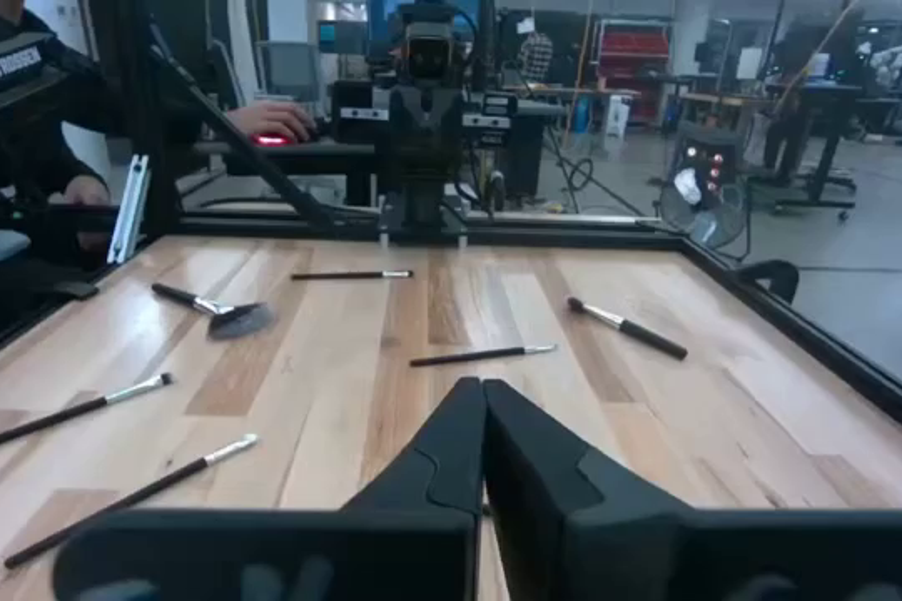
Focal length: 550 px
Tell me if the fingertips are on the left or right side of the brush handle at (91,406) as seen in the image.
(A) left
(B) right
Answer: B
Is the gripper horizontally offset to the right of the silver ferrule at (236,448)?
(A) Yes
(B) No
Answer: A
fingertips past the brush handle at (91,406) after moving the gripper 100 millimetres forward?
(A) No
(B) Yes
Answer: A
